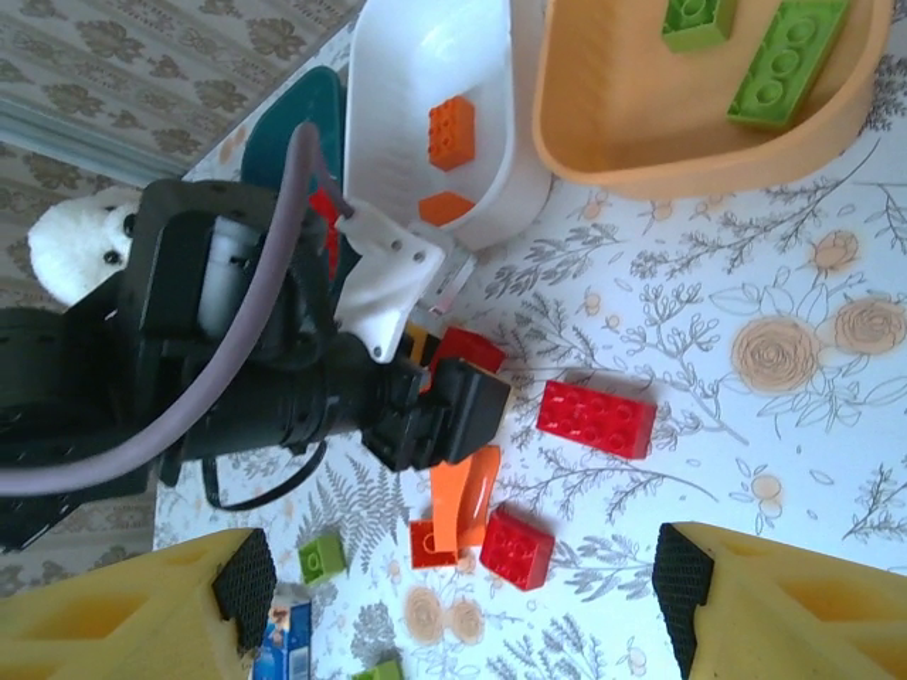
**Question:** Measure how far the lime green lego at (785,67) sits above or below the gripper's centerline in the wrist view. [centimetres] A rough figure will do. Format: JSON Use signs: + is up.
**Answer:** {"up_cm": 8}

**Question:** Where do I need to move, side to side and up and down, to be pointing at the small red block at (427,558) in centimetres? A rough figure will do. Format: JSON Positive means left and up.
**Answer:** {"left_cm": 2, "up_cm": -22}

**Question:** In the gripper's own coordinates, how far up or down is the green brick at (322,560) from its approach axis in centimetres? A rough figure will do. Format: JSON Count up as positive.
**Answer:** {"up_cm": -28}

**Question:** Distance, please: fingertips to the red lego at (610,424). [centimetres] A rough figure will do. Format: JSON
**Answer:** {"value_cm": 23}

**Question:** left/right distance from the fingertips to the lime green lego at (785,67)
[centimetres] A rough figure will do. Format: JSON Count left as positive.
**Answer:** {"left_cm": -17}

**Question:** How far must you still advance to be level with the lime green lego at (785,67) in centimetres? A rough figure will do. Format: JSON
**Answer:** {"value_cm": 24}

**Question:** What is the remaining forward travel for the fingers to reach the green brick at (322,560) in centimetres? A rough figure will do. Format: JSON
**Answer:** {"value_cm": 26}

